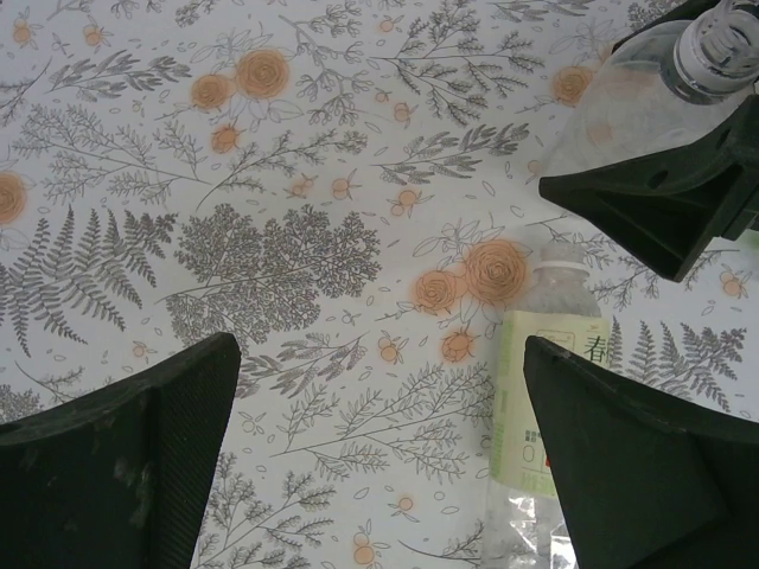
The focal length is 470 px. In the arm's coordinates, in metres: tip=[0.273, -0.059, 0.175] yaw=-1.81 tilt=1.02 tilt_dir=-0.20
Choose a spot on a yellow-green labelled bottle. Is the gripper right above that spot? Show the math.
Yellow-green labelled bottle: pixel (518, 415)
Spot straight below the gripper: (396, 349)
Error right in the image ≈ 0.070 m
Error up in the image ≈ -0.037 m
Image right, in the arm's axes = (cos(yaw), sin(yaw)) = (cos(-1.81), sin(-1.81)) = (-0.237, -0.972)
Image up, in the arm's axes = (-sin(yaw), cos(yaw)) = (0.972, -0.237)
Move = error right × image right + error up × image up = 0.070 × (-0.237, -0.972) + (-0.037) × (0.972, -0.237) = (-0.053, -0.059) m
New position = tip + move = (0.273, -0.059) + (-0.053, -0.059) = (0.220, -0.118) m
Length of the move = √((-0.053)² + (-0.059)²) = 0.079 m
Lined up (within 0.02 m)? 0.079 ≥ 0.02, so no
